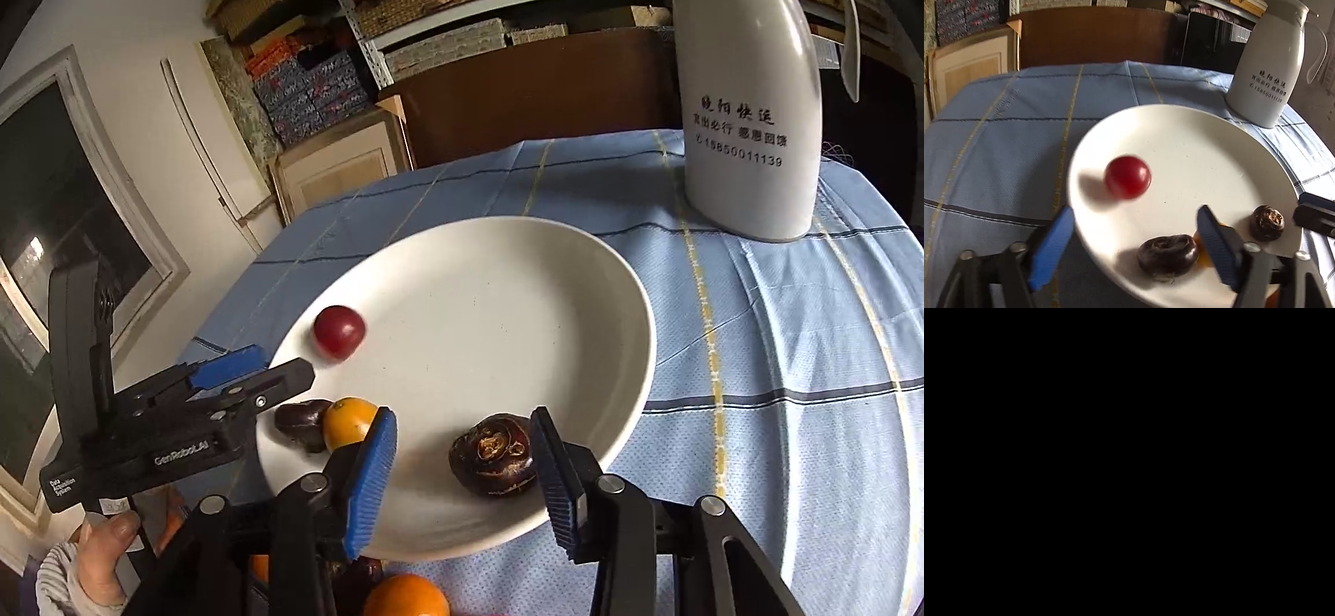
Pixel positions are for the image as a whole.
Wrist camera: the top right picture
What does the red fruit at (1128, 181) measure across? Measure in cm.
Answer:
Roughly 4.0 centimeters.
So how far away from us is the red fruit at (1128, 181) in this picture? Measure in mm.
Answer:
Roughly 154 millimeters.
